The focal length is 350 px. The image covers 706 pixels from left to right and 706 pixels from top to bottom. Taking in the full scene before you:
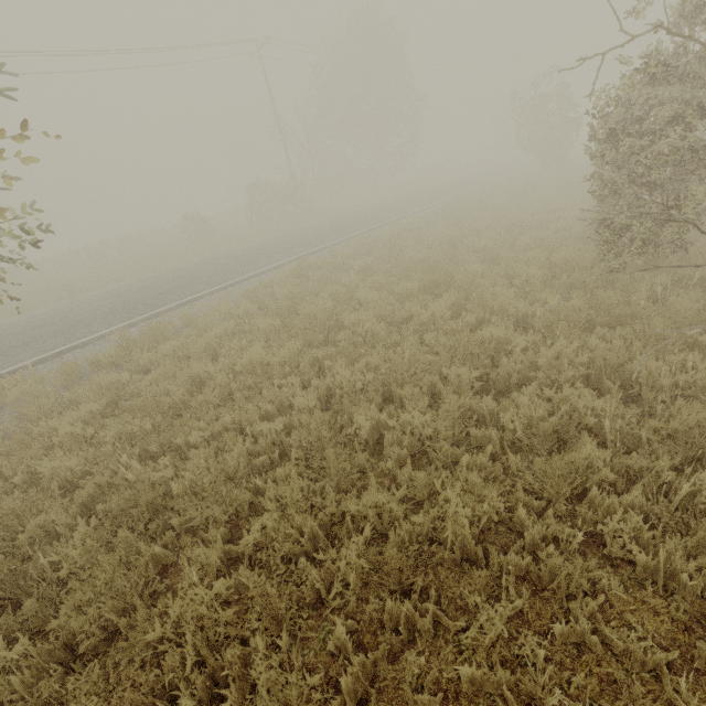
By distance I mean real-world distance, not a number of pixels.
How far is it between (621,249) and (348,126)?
110 feet

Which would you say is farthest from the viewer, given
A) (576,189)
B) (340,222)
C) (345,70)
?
(345,70)

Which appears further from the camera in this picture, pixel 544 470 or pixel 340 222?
pixel 340 222

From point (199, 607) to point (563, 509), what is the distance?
3.27 m

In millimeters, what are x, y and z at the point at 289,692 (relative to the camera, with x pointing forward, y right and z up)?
(2389, -429, -2295)

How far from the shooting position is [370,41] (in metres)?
29.2

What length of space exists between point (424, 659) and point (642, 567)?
187 centimetres

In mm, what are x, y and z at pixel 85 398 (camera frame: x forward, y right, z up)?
(6402, -4852, -830)

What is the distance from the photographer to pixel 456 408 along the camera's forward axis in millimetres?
4188

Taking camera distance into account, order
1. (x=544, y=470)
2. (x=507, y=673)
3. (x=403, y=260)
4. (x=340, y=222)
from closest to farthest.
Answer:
(x=507, y=673) → (x=544, y=470) → (x=403, y=260) → (x=340, y=222)

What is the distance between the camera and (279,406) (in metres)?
5.54

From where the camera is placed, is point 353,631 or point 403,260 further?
point 403,260

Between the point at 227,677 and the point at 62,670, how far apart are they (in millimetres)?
1395

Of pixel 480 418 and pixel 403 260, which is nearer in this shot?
pixel 480 418

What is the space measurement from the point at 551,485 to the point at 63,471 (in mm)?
6082

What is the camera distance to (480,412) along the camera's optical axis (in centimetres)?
465

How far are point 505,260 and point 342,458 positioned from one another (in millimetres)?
7450

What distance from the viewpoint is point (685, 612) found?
260 centimetres

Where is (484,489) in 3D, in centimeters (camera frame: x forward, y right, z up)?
(342, 128, -132)

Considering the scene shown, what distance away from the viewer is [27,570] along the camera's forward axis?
3486 mm

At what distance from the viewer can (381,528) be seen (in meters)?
3.52

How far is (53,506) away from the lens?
4301 mm
